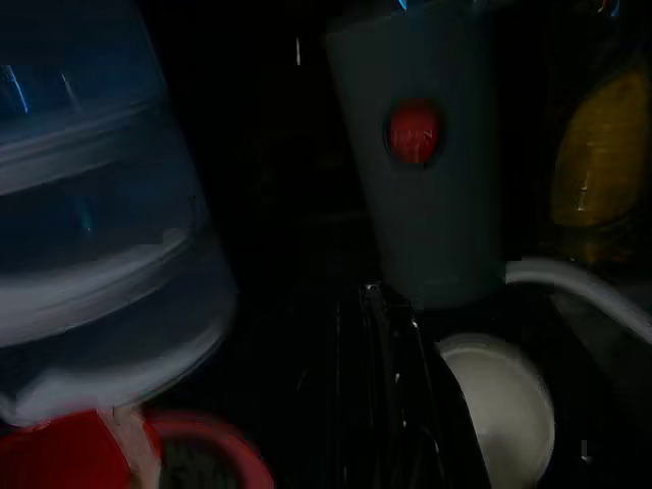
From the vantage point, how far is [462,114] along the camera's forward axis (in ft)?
0.939

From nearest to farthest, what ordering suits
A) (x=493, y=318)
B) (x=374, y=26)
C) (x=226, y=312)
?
(x=374, y=26), (x=493, y=318), (x=226, y=312)

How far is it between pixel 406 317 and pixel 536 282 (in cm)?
33.2

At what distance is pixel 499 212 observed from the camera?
13.52 inches

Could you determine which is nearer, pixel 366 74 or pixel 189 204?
pixel 366 74

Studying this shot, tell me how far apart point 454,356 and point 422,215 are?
0.123m

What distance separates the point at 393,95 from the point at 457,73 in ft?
0.145

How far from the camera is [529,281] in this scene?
14.57 inches

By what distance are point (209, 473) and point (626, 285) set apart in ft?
1.211

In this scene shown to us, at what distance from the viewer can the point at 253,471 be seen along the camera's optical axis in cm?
24.0

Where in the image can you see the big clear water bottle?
(93, 224)

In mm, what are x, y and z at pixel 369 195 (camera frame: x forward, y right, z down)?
(347, 33, -40)

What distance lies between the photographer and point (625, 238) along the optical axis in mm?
382

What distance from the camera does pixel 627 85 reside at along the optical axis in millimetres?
332

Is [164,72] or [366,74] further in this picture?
[164,72]

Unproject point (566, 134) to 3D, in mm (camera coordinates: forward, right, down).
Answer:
(361, 208, -94)

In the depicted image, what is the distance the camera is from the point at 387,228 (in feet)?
1.138

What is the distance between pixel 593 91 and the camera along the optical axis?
33.9 centimetres
